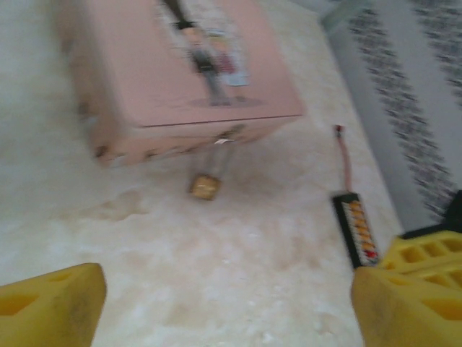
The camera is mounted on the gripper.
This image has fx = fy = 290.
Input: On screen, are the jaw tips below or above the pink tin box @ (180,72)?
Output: Below
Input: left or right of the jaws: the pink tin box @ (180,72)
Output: Left
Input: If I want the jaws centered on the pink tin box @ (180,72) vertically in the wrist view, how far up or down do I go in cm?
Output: Up by 4.3 cm
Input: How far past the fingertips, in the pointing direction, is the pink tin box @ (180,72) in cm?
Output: 20.0 cm
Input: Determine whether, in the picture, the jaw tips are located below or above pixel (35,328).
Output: Above
